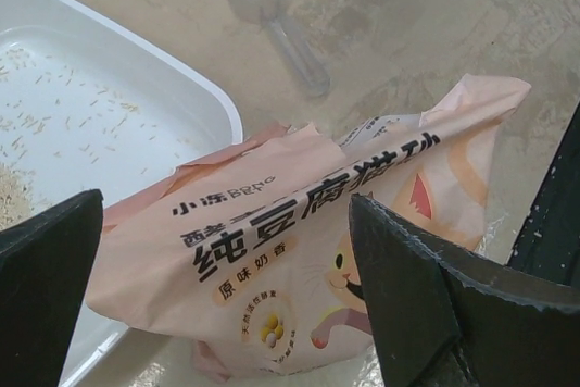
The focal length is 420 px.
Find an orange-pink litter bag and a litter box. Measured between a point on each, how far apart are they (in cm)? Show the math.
Orange-pink litter bag: at (230, 257), depth ≈ 20.8 cm
Litter box: at (85, 104), depth ≈ 43.1 cm
Difference in the image plane ≈ 18.1 cm
Depth difference = 43.1 − 20.8 = 22.3 cm
Distance = √(difference in the image plane² + depth difference²) = √(18.1² + 22.3²) = 28.7 cm
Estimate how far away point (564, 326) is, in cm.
5.0
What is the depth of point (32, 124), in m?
0.423
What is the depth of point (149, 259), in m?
0.200
